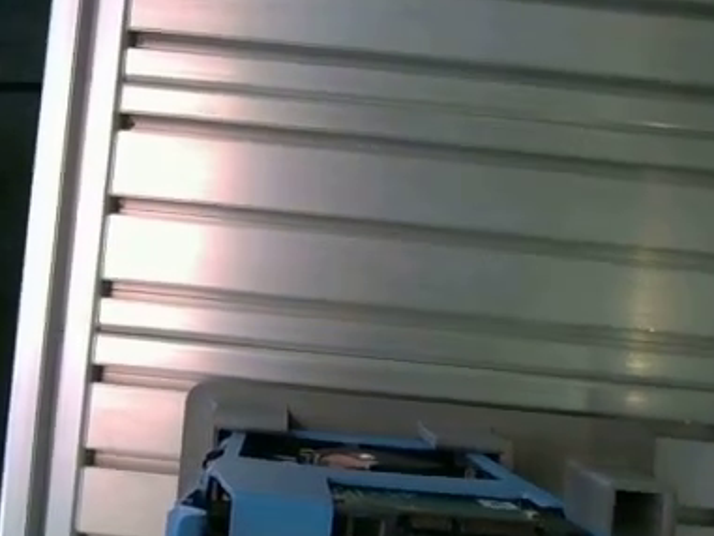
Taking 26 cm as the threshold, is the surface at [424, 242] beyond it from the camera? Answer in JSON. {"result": true}
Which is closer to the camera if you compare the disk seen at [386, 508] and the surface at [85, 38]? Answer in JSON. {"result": "disk seen at [386, 508]"}
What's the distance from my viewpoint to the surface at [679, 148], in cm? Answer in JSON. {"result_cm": 36.9}
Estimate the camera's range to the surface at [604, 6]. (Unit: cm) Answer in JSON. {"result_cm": 37.2}
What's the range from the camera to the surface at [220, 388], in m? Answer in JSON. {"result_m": 0.336}
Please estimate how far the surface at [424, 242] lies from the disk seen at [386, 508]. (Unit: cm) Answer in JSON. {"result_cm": 17.6}
